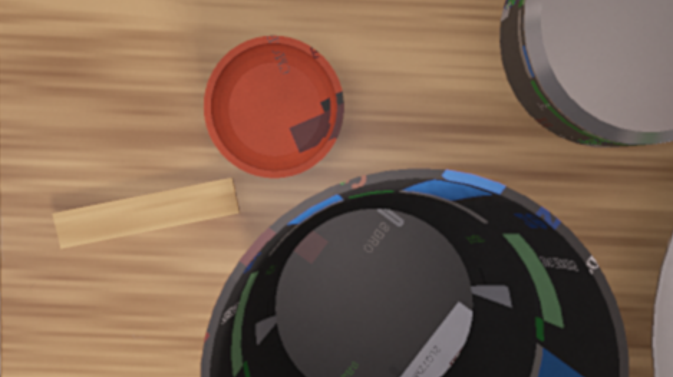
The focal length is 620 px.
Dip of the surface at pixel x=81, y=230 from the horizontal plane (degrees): 0
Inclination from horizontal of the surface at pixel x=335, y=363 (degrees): 0
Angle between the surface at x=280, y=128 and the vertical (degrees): 90
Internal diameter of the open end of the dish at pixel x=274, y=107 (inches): 2
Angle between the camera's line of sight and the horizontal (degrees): 87
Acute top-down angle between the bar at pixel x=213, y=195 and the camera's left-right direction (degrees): 11
